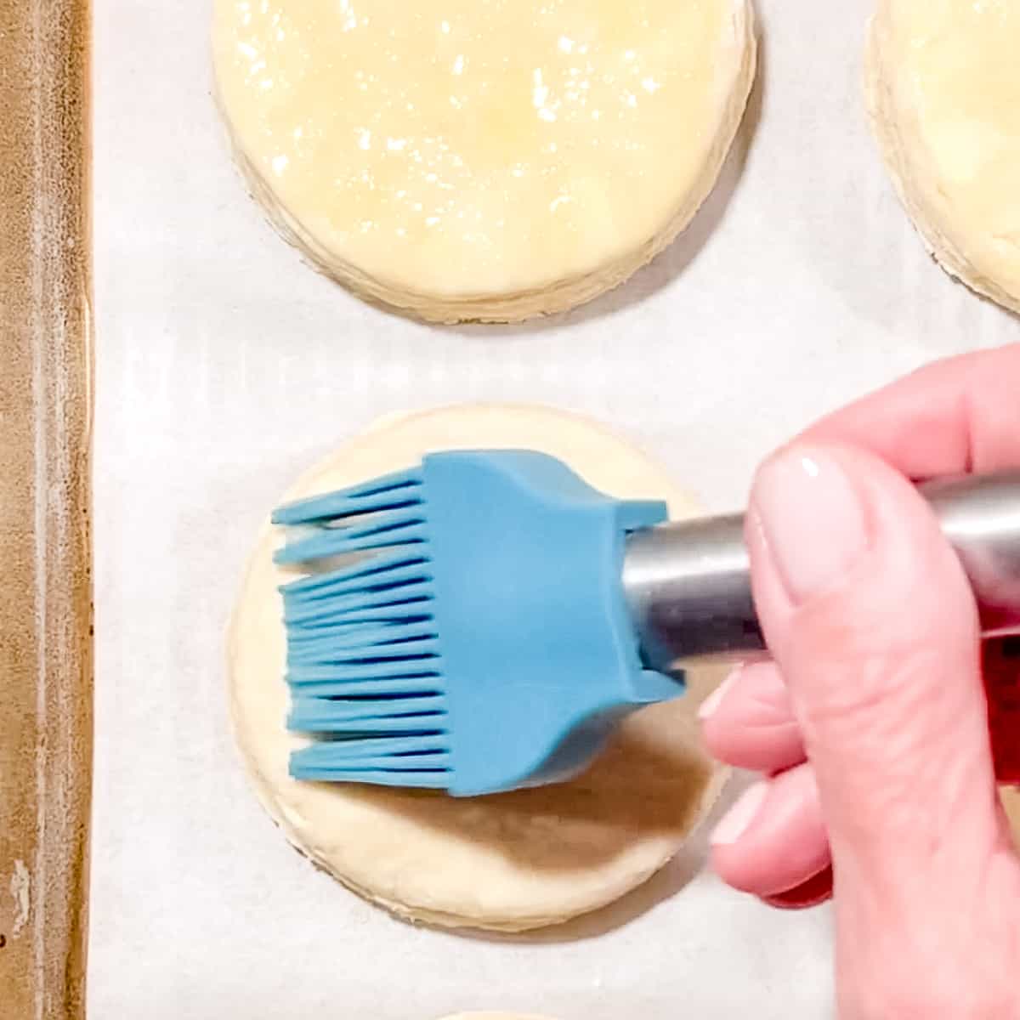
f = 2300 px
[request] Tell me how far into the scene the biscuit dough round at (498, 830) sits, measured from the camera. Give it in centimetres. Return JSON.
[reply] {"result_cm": 29.3}
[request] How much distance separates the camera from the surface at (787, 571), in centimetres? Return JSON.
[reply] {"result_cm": 21.1}
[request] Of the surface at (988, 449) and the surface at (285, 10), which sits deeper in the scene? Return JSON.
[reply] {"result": "surface at (285, 10)"}
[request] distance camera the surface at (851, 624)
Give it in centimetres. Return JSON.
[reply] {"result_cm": 20.7}
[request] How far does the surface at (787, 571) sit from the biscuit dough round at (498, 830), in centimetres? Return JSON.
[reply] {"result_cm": 9.3}
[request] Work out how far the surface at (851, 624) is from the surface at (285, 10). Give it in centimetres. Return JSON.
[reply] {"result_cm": 13.8}
